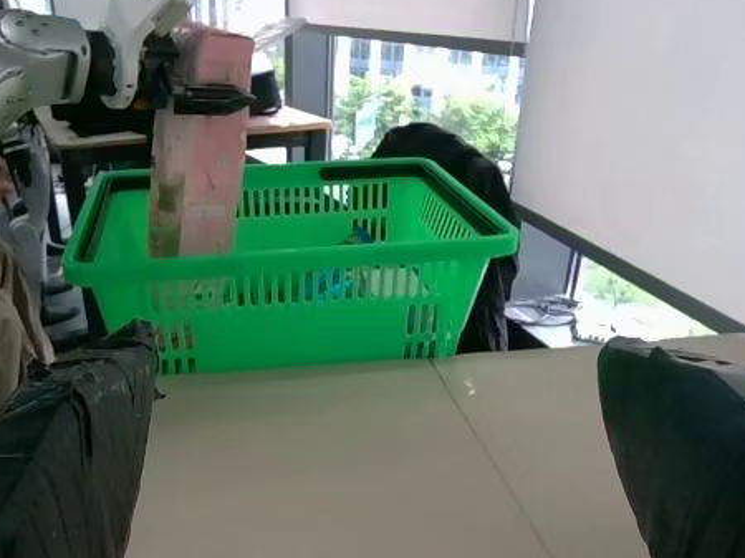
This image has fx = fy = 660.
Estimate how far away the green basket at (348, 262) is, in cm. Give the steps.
Real span: about 38.0 cm
Opposite edges: (67, 277), (503, 255)
Span in the image = sqrt((503 - 67)^2 + (277 - 255)^2) = 437 px
Depth = focal length * real span / span in the image = 660 * 38.0 / 437 = 57.4 cm
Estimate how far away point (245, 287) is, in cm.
57.9
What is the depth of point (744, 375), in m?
0.077
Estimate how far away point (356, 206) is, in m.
0.810
